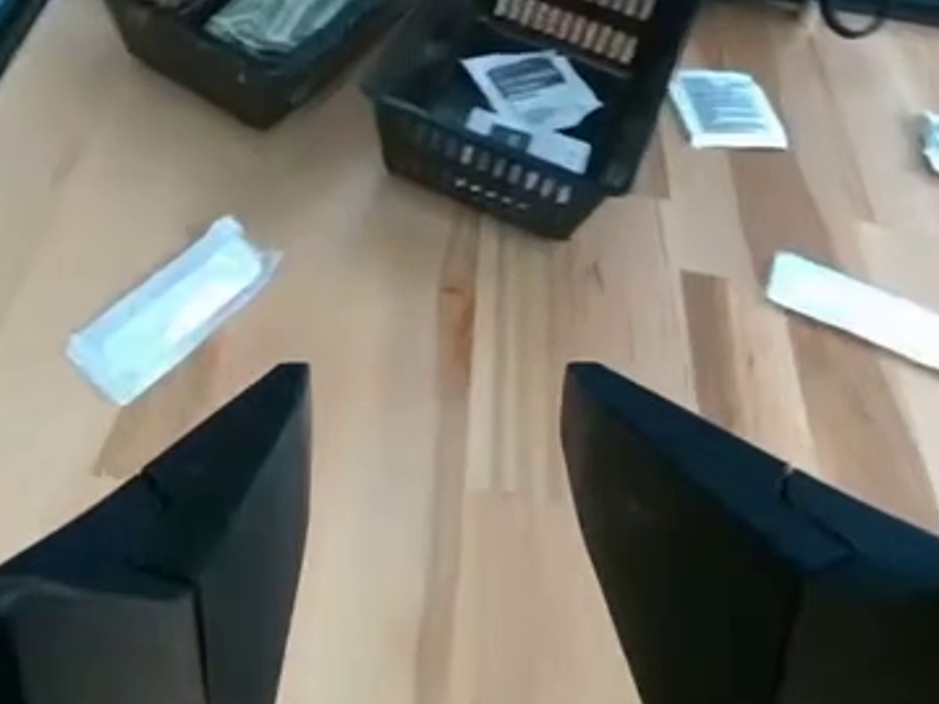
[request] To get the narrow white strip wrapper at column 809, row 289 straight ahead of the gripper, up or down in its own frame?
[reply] Down.
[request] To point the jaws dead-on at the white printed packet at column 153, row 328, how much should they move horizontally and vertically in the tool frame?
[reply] Left: 9.4 centimeters, down: 8.5 centimeters.
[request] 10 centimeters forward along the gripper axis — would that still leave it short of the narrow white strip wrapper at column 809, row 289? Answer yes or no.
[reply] Yes.
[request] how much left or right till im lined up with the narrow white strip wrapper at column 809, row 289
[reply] Right: 17.9 centimeters.
